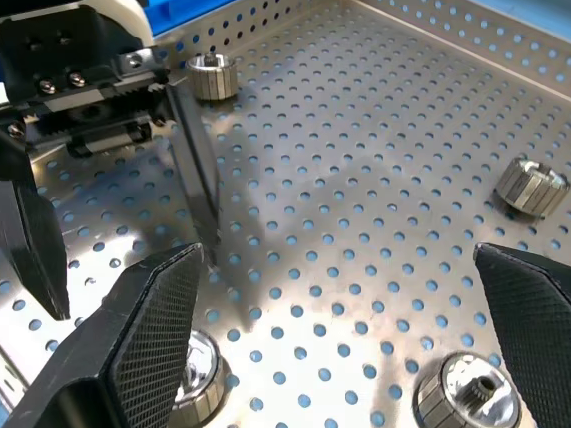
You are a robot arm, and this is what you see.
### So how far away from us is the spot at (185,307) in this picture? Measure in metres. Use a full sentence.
The image puts the spot at (185,307) at a depth of 0.089 meters.

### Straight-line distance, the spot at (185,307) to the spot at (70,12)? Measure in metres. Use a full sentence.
The spot at (185,307) and the spot at (70,12) sit about 0.121 meters from each other.

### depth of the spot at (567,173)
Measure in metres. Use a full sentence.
The spot at (567,173) is at a depth of 0.272 meters.

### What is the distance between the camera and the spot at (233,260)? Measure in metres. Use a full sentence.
The distance between the camera and the spot at (233,260) comes out to 0.218 meters.

